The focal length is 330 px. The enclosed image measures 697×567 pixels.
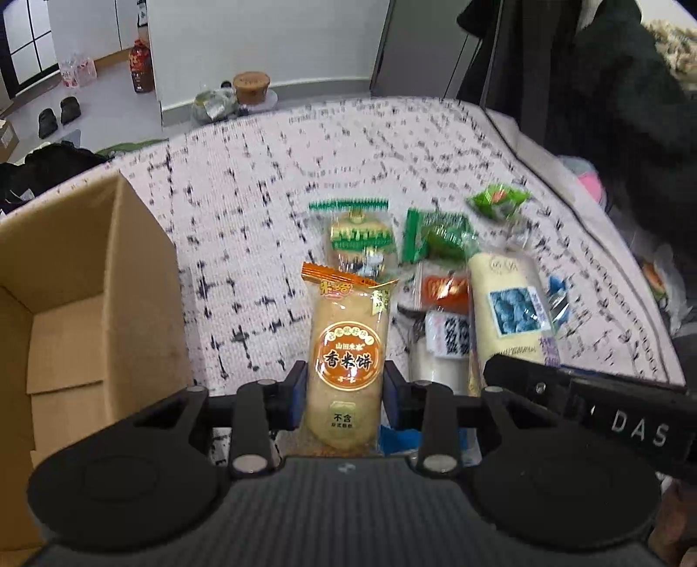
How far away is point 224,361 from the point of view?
0.193 m

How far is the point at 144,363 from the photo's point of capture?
0.383 feet

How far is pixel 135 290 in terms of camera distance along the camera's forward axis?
126 mm

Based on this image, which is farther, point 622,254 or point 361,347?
point 622,254

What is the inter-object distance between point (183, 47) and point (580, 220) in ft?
4.156

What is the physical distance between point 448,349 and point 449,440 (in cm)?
12.6

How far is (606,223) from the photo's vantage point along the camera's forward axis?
0.891ft

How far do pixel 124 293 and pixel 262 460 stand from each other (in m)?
0.100

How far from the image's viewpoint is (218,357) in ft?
0.635

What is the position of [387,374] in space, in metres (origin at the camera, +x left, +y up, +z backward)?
(-0.017, -0.034, -0.129)

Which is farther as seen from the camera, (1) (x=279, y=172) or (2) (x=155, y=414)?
(1) (x=279, y=172)

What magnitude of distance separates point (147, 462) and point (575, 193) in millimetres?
412

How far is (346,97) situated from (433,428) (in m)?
1.482

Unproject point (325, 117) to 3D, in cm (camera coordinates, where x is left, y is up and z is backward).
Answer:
(2.2, 19.1, -32.1)

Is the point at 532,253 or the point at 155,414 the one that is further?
the point at 532,253

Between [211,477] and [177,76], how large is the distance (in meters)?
1.332

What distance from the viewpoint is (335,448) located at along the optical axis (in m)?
0.123

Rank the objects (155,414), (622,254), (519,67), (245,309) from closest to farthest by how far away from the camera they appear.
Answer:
(155,414)
(245,309)
(622,254)
(519,67)

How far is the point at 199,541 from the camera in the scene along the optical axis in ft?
0.119

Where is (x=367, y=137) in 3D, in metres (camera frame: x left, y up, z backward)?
(-0.022, 0.159, -0.307)

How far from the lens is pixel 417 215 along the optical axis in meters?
0.251

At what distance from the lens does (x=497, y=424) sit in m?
0.071

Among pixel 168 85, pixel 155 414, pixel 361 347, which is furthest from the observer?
pixel 168 85
